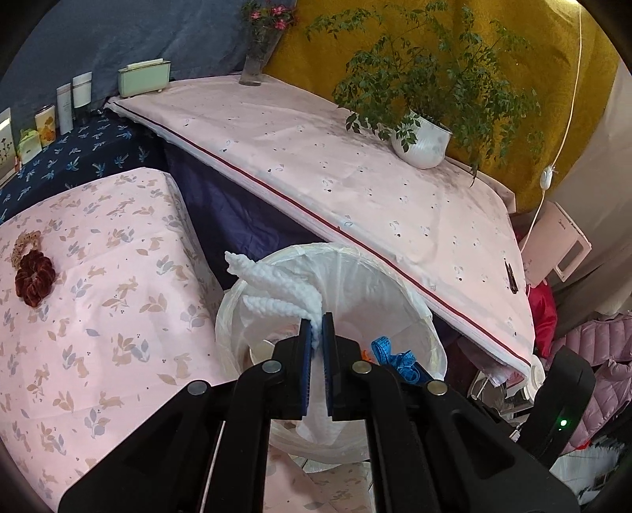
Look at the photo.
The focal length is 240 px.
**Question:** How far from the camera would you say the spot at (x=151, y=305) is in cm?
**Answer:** 20.8 cm.

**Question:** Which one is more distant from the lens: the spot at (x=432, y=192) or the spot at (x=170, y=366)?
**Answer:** The spot at (x=432, y=192).

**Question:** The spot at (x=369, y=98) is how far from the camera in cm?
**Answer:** 48.8 cm.

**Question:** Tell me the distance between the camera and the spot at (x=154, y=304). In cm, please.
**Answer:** 20.9 cm.

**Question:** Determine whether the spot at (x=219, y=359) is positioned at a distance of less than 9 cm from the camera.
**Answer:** No.

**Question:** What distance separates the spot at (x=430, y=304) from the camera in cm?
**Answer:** 30.7 cm.

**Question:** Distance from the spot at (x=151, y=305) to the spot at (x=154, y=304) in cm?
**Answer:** 0.5 cm.

